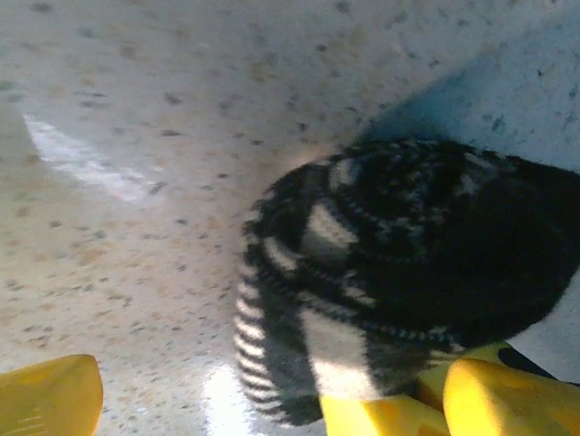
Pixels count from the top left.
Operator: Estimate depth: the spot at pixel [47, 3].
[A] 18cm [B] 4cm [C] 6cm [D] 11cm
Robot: C
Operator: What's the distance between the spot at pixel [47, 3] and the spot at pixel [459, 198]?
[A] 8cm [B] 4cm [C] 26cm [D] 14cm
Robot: A
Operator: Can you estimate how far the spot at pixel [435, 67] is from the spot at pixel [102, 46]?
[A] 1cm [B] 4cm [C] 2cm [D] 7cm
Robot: D
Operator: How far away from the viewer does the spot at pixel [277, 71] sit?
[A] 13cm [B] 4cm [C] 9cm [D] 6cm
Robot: C
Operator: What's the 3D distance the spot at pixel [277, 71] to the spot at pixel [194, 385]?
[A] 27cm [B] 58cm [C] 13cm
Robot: C
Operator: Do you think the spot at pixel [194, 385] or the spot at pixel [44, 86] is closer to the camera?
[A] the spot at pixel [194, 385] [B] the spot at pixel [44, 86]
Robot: B
